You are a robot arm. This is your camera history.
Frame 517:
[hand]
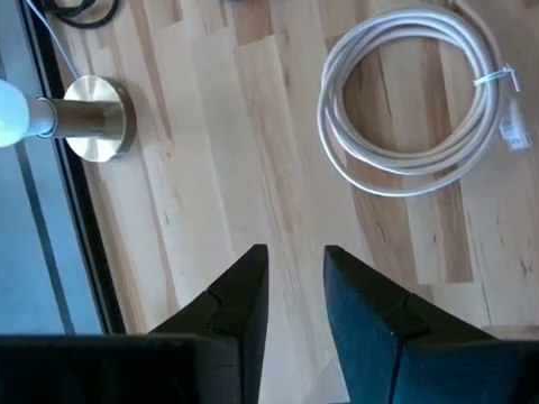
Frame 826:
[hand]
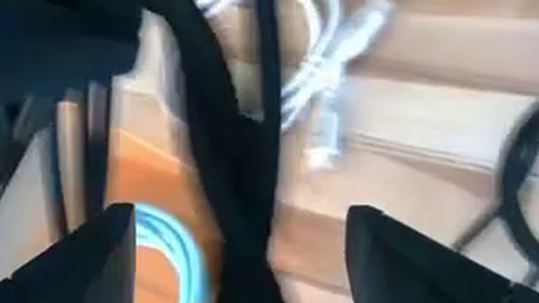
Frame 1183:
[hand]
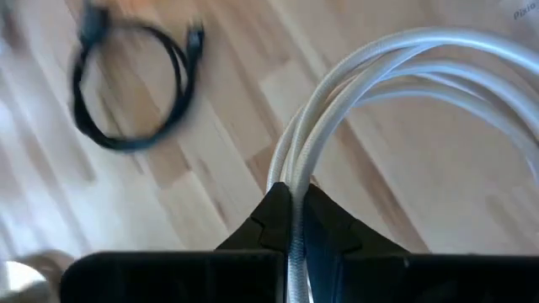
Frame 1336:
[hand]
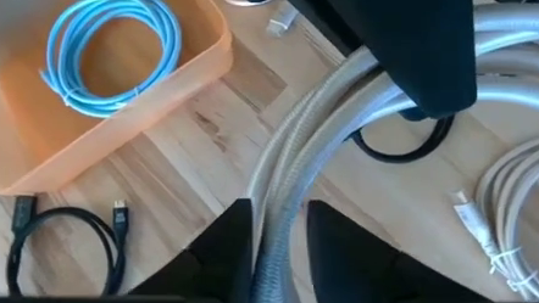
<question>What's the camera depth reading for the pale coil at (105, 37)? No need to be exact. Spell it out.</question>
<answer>Forty-two centimetres</answer>
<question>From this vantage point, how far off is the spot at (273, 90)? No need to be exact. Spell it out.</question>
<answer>Thirty-eight centimetres</answer>
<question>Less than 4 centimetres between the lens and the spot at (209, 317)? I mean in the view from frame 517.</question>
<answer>No</answer>
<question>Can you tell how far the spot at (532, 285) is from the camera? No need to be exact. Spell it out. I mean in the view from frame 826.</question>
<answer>Twenty-nine centimetres</answer>
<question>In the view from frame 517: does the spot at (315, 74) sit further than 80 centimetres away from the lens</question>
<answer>No</answer>
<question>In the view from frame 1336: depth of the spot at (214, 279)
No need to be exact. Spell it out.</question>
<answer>Six centimetres</answer>
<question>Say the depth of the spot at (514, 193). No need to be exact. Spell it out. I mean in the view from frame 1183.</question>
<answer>Nineteen centimetres</answer>
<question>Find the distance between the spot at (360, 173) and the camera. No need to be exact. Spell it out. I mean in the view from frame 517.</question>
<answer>Thirty-three centimetres</answer>
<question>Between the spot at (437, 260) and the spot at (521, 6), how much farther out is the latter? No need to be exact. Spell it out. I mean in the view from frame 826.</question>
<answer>Twenty-six centimetres</answer>
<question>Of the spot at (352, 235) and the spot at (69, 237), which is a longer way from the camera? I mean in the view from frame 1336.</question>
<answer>The spot at (69, 237)</answer>
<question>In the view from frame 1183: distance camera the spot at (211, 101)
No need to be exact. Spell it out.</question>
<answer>Twenty-four centimetres</answer>
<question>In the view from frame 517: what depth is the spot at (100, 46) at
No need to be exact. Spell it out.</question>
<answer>Forty-one centimetres</answer>
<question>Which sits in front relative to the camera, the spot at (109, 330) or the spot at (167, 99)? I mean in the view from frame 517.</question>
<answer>The spot at (167, 99)</answer>
